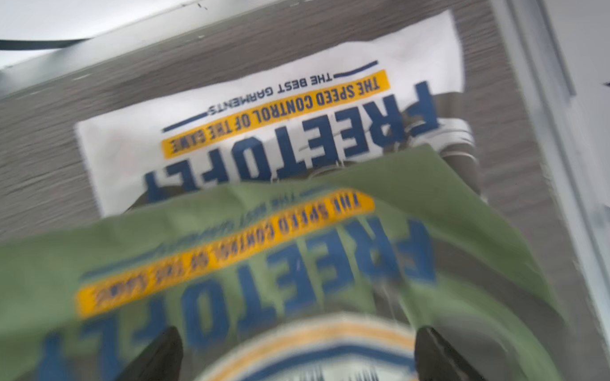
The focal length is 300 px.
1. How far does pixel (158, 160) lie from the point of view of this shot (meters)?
0.194 m
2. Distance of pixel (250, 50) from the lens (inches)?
8.4 in
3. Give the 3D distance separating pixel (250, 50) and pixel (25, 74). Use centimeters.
17.3 cm
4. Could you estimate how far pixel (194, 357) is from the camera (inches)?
4.9 in
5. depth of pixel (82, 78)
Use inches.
8.7 in
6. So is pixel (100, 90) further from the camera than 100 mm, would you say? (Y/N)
Y
